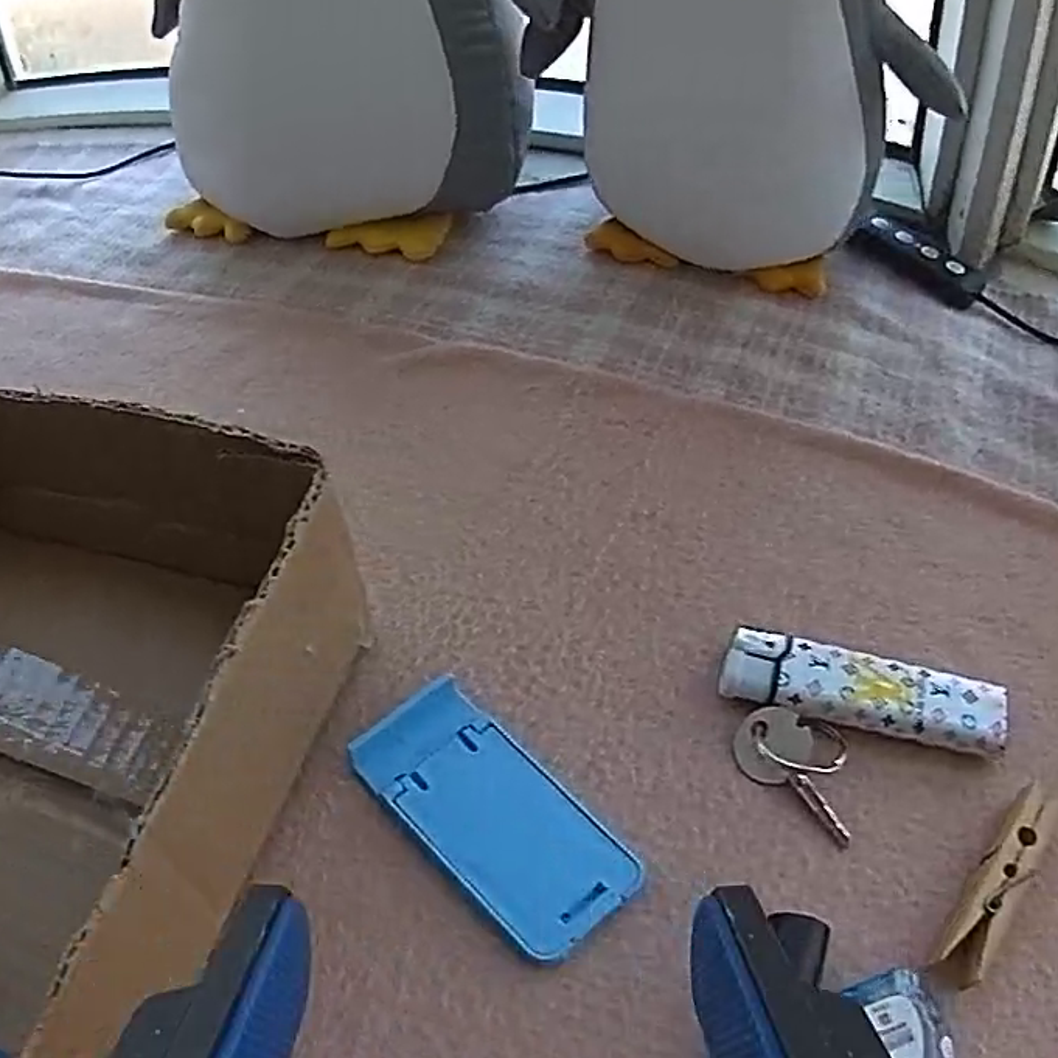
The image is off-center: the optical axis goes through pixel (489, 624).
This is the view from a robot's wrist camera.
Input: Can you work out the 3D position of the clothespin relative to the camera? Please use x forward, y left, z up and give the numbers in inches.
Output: (8.1, -4.6, -2.4)
